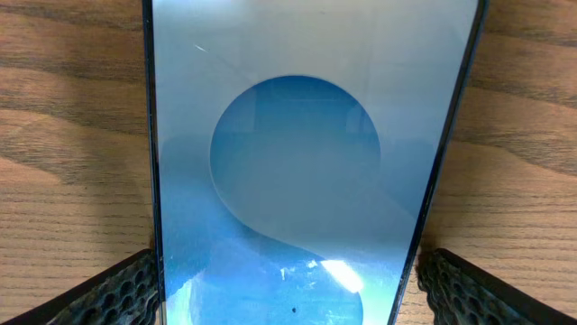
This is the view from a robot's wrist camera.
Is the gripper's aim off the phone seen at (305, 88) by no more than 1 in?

no

